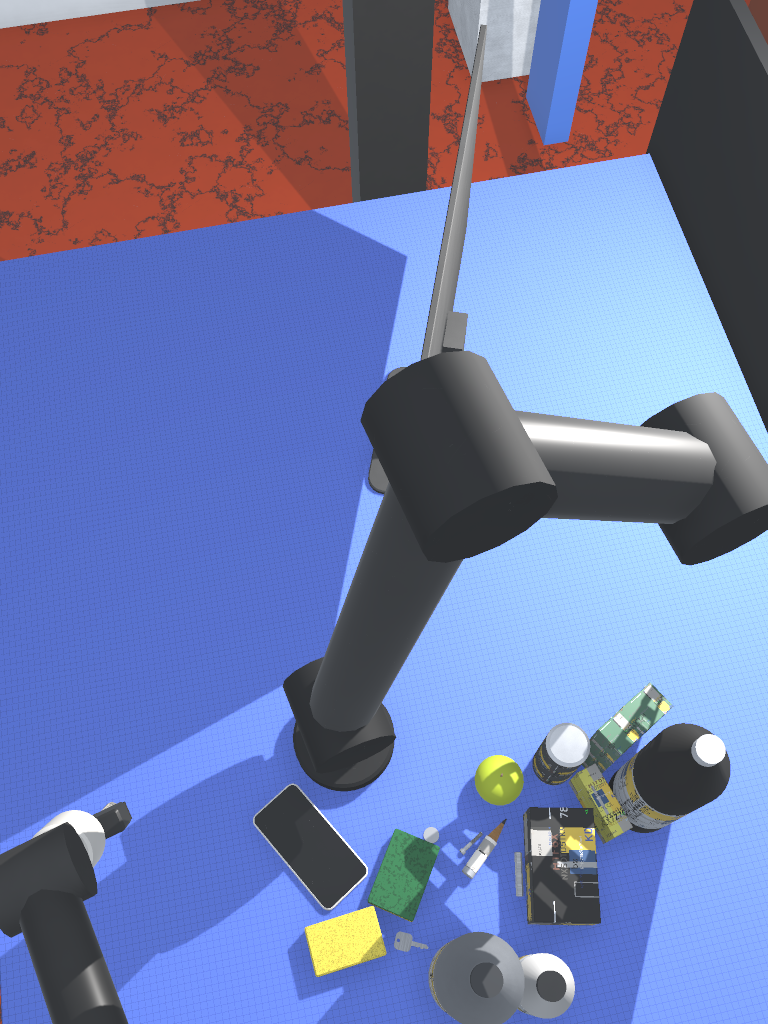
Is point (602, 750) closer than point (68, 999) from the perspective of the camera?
No

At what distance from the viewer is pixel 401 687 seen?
1357 mm

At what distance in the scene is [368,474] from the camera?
1.484 metres

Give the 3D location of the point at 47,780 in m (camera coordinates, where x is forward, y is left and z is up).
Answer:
(1.308, 0.440, -0.351)

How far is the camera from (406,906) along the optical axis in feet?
3.999

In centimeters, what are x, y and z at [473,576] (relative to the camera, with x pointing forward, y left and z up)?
(142.4, -12.7, -9.2)

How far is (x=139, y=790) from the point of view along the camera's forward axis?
1302mm

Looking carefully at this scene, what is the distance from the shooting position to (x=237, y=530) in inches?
57.33

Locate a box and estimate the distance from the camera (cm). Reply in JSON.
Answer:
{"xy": [600, 802], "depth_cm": 122.4}

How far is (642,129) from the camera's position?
9.382 feet

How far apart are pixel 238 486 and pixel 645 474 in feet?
2.769

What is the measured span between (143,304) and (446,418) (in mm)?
1100

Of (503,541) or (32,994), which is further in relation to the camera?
(32,994)

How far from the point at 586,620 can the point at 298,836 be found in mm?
486

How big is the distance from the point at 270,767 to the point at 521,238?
0.952 metres

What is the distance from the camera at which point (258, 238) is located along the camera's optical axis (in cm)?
168.0

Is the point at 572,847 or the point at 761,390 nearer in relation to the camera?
the point at 572,847

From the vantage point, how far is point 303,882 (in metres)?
1.246
